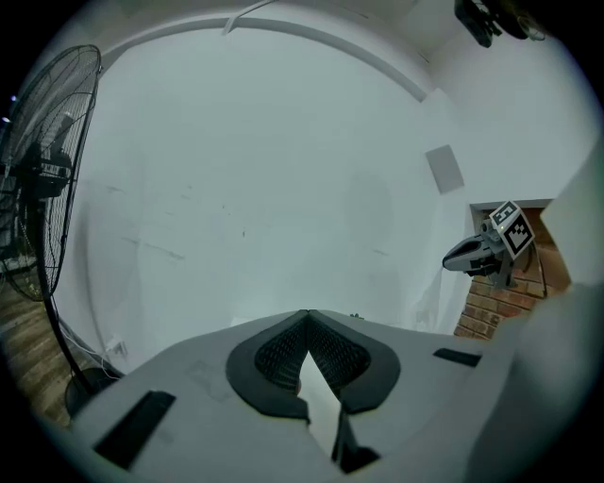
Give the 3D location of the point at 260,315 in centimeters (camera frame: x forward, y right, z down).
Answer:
(39.2, -13.1, 22.0)

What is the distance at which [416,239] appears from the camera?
53.0 cm

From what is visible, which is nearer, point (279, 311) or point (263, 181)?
point (263, 181)

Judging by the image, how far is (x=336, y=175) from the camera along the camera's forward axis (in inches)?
16.68

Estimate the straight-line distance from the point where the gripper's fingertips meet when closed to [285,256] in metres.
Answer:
0.299

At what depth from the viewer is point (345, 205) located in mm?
437

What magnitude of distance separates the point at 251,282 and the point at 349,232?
33.6 cm

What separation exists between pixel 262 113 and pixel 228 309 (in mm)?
615

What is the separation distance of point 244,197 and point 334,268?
0.340 m

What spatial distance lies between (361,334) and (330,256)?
379 mm

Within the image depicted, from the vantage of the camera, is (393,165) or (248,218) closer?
(248,218)

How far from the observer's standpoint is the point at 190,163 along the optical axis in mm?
316

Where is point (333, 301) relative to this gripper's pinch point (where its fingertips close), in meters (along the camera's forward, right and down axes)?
(0.339, 0.092, 0.143)

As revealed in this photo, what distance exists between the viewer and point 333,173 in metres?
0.421

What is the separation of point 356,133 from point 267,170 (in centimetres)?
35.9

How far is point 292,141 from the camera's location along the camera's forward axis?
383mm

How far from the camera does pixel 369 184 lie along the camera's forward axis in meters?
0.455

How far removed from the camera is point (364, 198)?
1.487 ft

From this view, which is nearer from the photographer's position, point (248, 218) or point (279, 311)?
point (248, 218)

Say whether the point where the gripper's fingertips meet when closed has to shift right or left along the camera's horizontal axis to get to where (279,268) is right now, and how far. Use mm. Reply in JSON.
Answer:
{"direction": "left", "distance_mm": 76}

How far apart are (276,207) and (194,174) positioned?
0.840 ft

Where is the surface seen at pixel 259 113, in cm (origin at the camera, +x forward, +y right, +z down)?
(34.9, -14.1, -40.9)

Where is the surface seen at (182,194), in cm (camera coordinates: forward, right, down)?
(31.9, -34.0, -13.4)

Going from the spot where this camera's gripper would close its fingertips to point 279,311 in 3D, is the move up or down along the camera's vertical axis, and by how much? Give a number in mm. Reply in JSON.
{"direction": "down", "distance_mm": 159}

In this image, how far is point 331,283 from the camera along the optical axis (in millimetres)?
443
